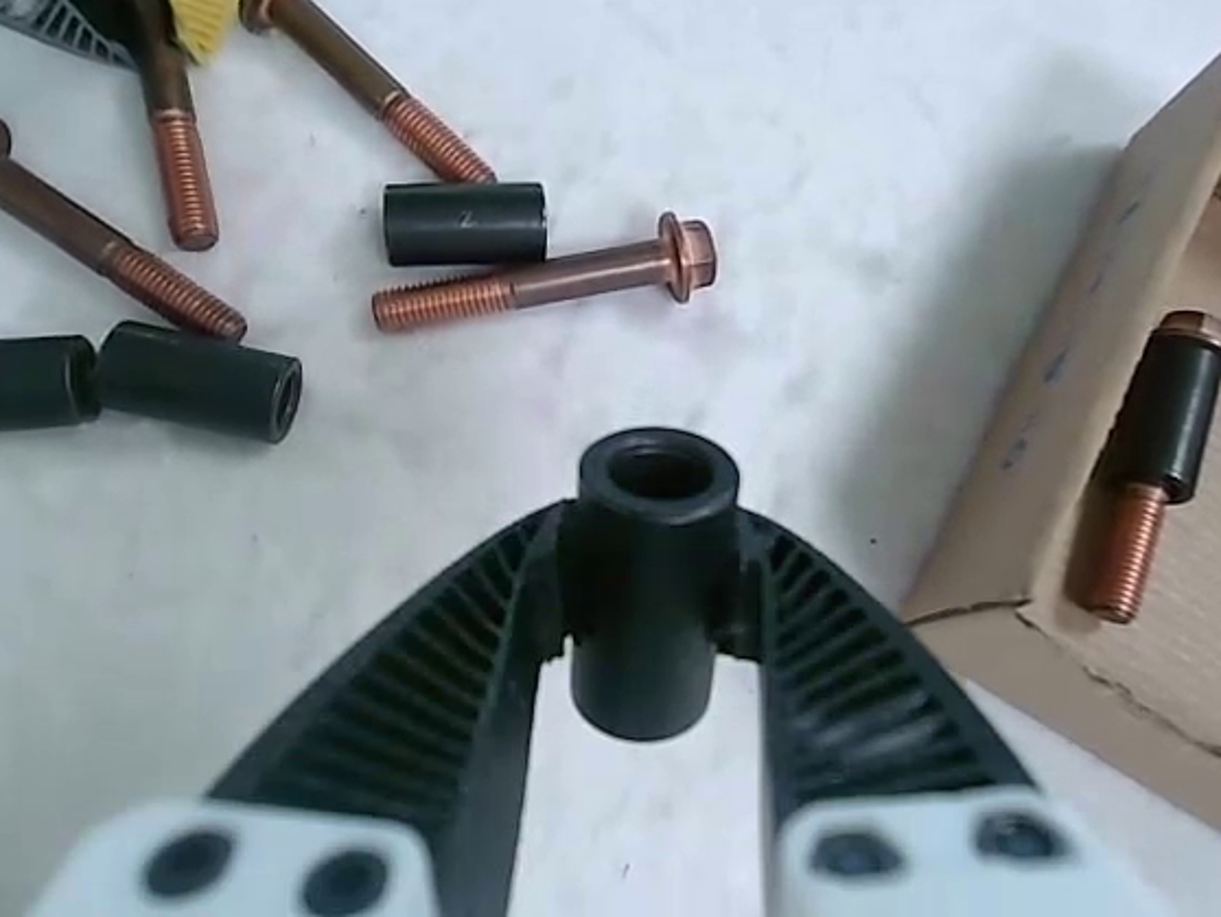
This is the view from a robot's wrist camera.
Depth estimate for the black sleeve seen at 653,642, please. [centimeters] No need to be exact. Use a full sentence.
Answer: The estimated depth of the black sleeve seen at 653,642 from the camera is 12 centimeters.
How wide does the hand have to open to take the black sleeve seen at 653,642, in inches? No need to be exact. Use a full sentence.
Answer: The width of the black sleeve seen at 653,642 is 1 inch.
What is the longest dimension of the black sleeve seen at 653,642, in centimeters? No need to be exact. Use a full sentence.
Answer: A ruler laid along the black sleeve seen at 653,642 would read about 4 centimeters.
